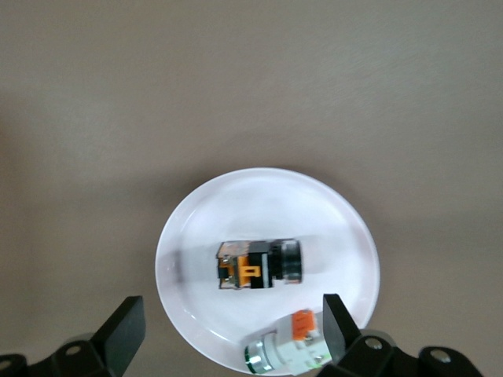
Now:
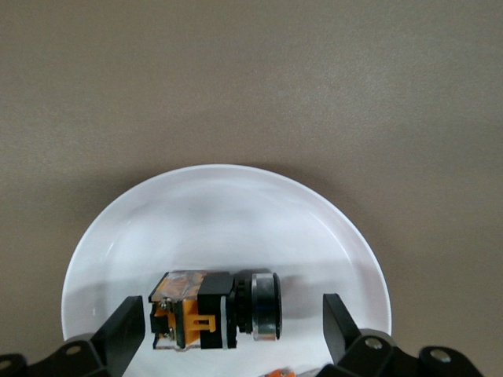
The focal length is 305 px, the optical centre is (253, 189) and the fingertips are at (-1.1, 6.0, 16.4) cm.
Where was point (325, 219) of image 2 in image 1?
[331, 203]
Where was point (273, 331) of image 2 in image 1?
[298, 277]
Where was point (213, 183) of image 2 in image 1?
[253, 180]
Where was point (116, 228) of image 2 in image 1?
[187, 214]
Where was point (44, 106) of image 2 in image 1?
[137, 131]
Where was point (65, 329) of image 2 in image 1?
[158, 280]
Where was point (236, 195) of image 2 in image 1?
[269, 188]
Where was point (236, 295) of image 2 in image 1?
[272, 253]
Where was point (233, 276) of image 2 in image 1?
[269, 243]
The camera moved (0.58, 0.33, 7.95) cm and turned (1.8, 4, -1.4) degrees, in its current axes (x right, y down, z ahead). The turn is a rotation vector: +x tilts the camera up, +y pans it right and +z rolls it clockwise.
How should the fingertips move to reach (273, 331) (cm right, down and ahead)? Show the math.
In image 1: (298, 277)
Lens distortion: small
Without the rotation = (298, 277) rotated by (-1.8, -4, 1.4) degrees = (274, 288)
Disparity in y = 288 - 331 = -43 px
Pixels from centre = 288 - 189 = 99 px
Depth = (focal length * move down - pixels from centre * move ahead) / disparity = (305 * 0.33 - 99 * 7.95) / (-43) = (100.65 - 787.05) / (-43) = -686.4 / (-43) = 16.0 cm
Right of the camera = (x - centre x) * depth / focal length = (273 - 253) * 16.0 / 305 = 1.0 cm
Down from the camera = (y - centre y) * depth / focal length = (331 - 189) * 16.0 / 305 = 7.4 cm
From the fingertips = (right, down, depth) - fingertips = (1.0, 7.4, 16.0) - (-1.1, 6.0, 16.4) = (2.1, 1.4, -0.4) cm
Between the fingers? maybe
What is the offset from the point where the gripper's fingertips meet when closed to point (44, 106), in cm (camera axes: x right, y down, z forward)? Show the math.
In image 1: (137, 131)
Lens distortion: small
Without the rotation = (137, 131) rotated by (-1.8, -4, 1.4) degrees = (114, 136)
Disparity in x = 114 - 44 = 70 px
Pixels from centre = 114 - 253 = -139 px
Depth = (focal length * move right - pixels from centre * move ahead) / disparity = (305 * 0.58 - (-139) * 7.95) / 70 = (176.9 - (-1105.05)) / 70 = 1281.95 / 70 = 18.3 cm
Right of the camera ≈ -12.7 cm
Down from the camera ≈ -5.1 cm
From the fingertips = (right, down, depth) - fingertips = (-12.7, -5.1, 18.3) - (-1.1, 6.0, 16.4) = (-11.6, -11.1, 1.9) cm
Between the fingers? no
